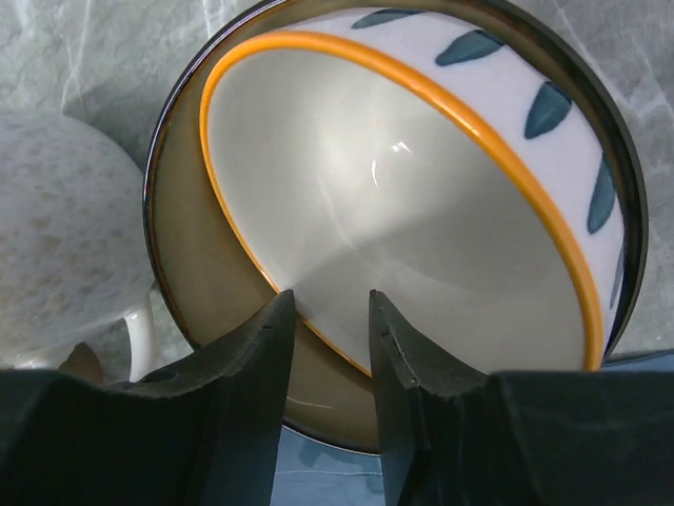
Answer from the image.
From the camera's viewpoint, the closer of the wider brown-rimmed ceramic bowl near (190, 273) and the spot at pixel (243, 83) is the spot at pixel (243, 83).
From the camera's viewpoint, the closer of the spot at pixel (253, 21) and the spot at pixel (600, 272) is the spot at pixel (600, 272).
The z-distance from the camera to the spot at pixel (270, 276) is 6.2 inches.
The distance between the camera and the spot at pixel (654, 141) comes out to 5.4 inches.
